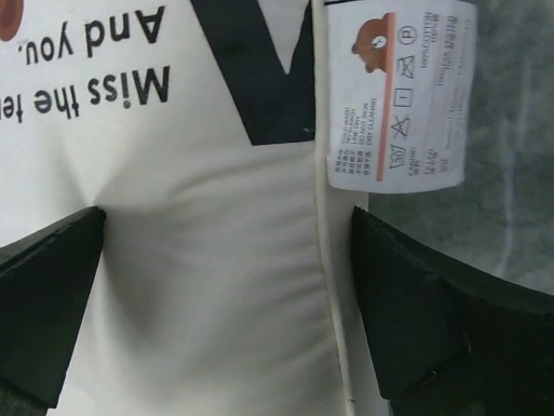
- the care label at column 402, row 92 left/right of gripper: right
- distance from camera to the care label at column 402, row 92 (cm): 11.0
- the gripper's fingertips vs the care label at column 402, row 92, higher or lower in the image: lower
